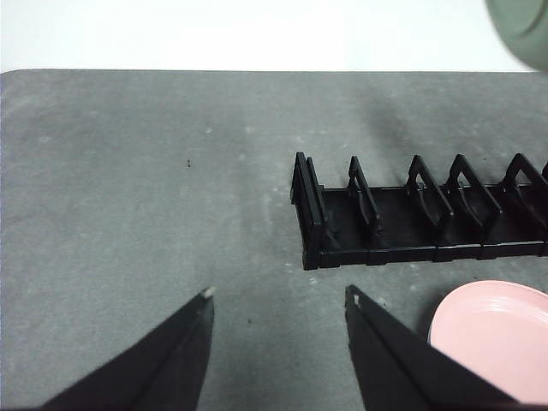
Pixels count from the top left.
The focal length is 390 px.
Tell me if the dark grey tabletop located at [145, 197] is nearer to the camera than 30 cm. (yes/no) No
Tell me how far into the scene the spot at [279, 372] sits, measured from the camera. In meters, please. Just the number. 0.360
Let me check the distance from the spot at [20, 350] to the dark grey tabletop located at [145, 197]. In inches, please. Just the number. 8.5
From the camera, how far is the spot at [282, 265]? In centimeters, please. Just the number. 44.4
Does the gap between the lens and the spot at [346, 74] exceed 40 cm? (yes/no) Yes
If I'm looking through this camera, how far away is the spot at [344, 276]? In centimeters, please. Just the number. 43.9
